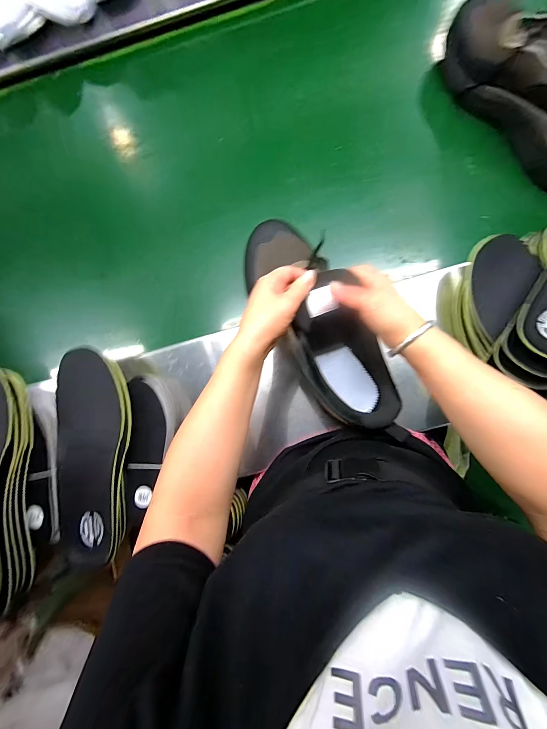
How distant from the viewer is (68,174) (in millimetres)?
539

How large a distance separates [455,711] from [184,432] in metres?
0.244

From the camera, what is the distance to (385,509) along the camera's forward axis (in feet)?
0.722

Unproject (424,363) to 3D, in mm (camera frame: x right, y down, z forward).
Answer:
(145, -1, 278)

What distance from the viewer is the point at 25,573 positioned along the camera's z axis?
37.1 centimetres

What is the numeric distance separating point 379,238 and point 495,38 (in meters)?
0.294

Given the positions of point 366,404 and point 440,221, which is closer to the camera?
point 366,404

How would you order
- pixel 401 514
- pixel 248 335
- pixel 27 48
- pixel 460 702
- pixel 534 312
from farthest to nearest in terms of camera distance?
pixel 27 48
pixel 534 312
pixel 248 335
pixel 401 514
pixel 460 702

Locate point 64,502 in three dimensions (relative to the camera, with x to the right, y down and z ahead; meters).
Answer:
(-0.281, 0.186, 0.389)

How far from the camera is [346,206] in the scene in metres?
0.511

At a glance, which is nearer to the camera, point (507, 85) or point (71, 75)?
point (507, 85)

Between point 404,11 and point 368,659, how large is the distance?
0.850 meters

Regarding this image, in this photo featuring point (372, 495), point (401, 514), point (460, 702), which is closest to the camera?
point (460, 702)

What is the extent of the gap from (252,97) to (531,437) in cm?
65.5

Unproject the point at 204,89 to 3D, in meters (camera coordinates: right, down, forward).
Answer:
(-0.126, -0.499, 0.524)

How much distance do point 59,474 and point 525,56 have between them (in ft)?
2.847

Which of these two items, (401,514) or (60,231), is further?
(60,231)

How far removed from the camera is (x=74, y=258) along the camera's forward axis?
1.914 feet

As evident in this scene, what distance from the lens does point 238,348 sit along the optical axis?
28.8 centimetres

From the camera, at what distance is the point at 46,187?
20.97 inches

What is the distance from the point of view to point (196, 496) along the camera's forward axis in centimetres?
26.5

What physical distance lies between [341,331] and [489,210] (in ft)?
1.081

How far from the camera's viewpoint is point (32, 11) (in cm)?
47.0
